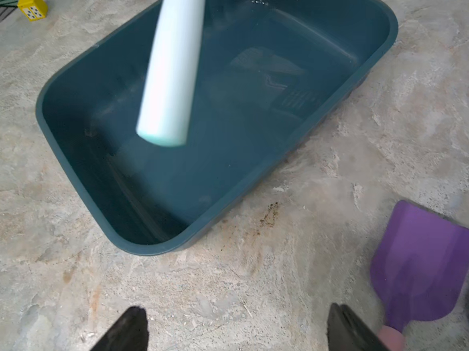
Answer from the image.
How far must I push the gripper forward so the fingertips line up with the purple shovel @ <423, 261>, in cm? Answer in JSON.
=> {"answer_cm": 11.3}
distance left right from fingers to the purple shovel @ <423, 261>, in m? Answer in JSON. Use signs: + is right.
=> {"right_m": 0.166}
